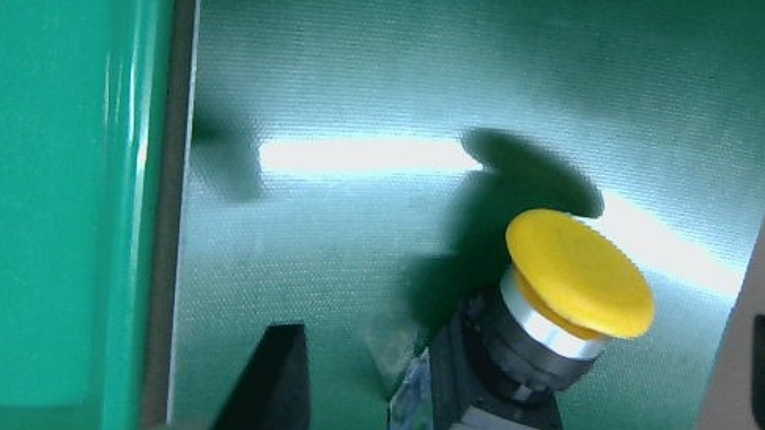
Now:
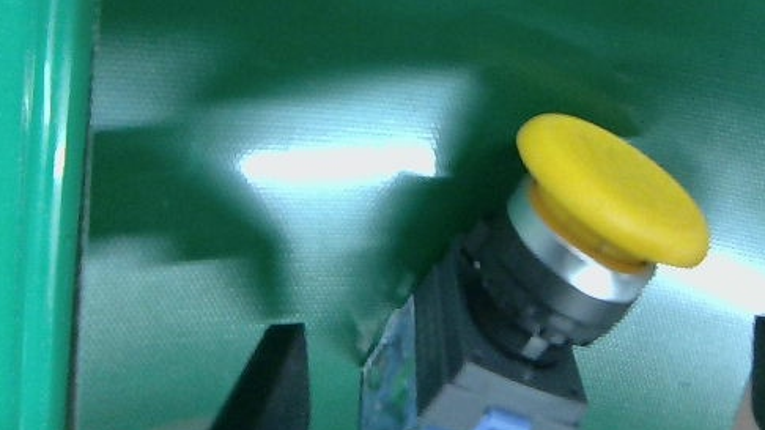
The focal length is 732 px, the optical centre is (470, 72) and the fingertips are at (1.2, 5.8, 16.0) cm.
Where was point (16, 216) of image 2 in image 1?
[101, 192]
